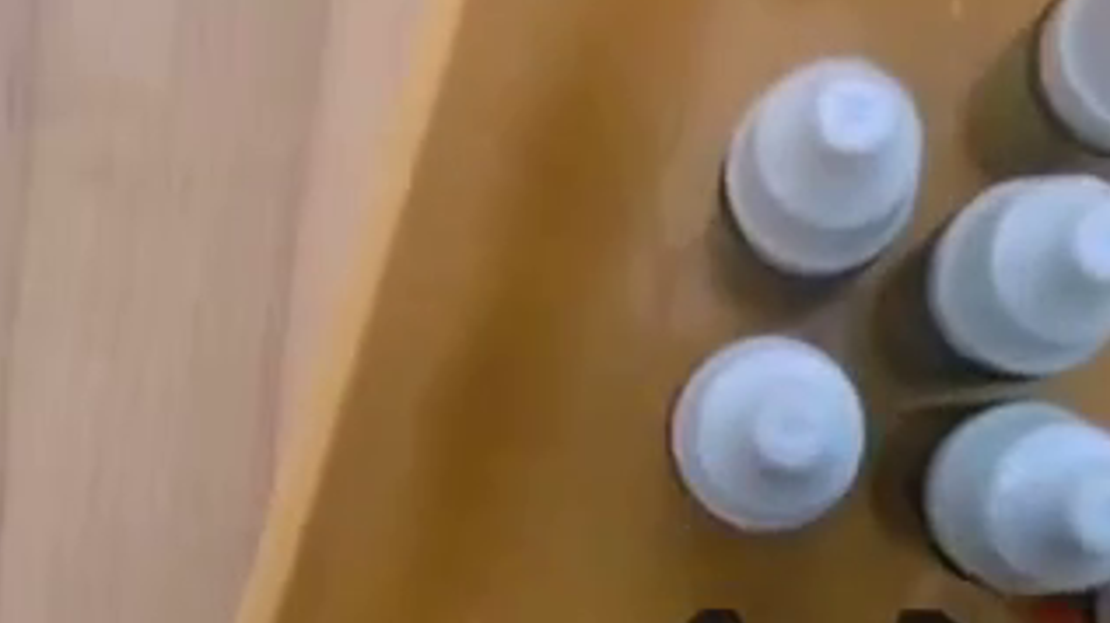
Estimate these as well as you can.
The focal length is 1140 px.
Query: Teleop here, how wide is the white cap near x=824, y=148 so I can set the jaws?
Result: Roughly 1.7 cm.
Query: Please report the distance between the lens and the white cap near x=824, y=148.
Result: Close to 9.3 cm.
